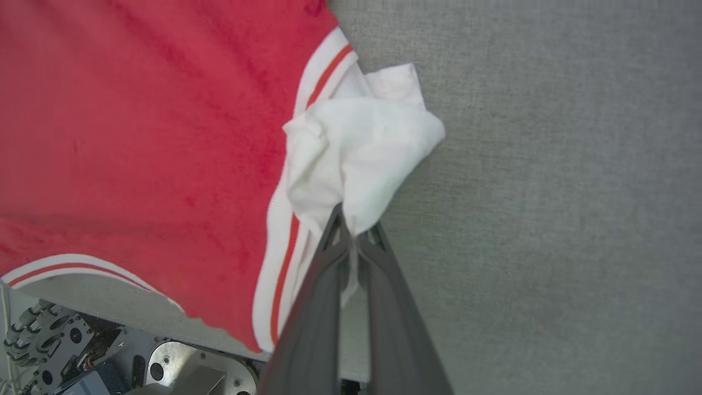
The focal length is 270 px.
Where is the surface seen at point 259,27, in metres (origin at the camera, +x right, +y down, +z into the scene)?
(-0.048, -0.089, 0.140)

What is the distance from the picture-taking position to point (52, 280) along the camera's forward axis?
0.17 m

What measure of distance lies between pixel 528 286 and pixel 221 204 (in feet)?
0.56

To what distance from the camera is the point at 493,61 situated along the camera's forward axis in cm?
13.0

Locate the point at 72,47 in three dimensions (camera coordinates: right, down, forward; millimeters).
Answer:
(-168, -89, 151)

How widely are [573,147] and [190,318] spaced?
9.17 inches

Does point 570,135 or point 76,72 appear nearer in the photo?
point 570,135

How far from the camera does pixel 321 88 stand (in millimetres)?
132

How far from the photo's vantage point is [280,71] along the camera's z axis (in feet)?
0.46

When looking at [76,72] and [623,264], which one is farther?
[76,72]

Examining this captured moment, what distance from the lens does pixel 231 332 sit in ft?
0.51

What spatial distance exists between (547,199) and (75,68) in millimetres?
276

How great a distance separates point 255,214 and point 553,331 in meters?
0.17

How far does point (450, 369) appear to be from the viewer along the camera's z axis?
0.15 metres

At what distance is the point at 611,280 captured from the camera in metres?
0.13

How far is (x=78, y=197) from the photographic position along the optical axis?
157 millimetres

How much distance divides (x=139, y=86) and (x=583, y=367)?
0.30 m

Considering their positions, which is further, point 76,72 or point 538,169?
point 76,72

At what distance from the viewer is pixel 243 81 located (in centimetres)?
14.2

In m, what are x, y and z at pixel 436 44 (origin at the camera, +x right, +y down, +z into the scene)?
(0.043, -0.075, 0.132)

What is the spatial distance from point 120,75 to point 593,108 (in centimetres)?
25.5
